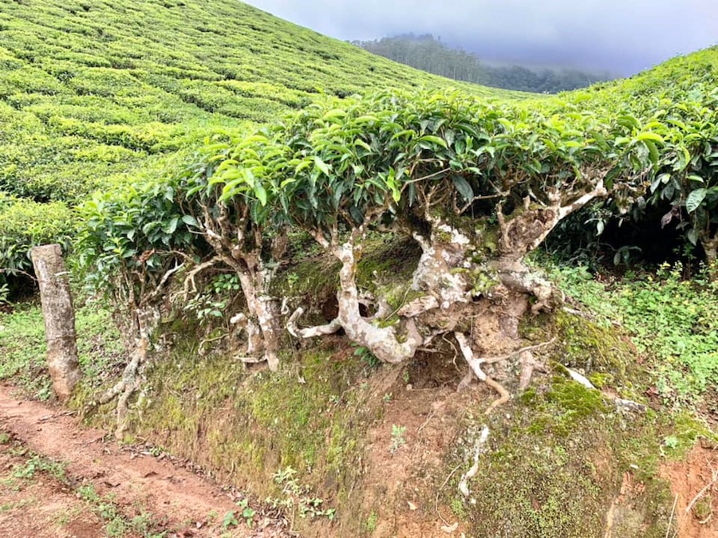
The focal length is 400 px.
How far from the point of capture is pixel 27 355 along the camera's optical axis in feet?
15.7

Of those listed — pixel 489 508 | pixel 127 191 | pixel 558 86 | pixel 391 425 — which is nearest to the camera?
pixel 489 508

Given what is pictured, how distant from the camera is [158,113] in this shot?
36.9ft

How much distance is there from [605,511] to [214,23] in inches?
901

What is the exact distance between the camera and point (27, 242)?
6.10 metres

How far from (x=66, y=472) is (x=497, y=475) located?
3.31 metres

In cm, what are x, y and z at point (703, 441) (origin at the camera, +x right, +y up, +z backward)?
(194, -97, -225)

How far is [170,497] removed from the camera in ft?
9.91

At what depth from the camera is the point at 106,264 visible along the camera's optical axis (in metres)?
3.53

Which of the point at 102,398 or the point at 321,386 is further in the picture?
the point at 102,398

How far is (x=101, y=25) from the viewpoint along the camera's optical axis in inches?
622

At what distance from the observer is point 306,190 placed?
2.42 m

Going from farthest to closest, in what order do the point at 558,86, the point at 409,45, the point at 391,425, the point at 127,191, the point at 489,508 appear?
1. the point at 409,45
2. the point at 558,86
3. the point at 127,191
4. the point at 391,425
5. the point at 489,508

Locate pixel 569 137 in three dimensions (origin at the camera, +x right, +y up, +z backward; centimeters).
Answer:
(128, 80, -243)

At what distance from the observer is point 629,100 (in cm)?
480

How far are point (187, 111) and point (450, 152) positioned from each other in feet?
36.9

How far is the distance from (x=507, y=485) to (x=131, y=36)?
1979cm

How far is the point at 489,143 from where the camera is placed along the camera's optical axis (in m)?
2.29

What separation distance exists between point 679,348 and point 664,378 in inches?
11.7

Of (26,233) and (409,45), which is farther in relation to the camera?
(409,45)

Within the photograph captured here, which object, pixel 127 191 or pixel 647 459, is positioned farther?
pixel 127 191

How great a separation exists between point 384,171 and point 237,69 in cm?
1487

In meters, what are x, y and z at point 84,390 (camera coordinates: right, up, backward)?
(-2.84, -1.26, -4.15)
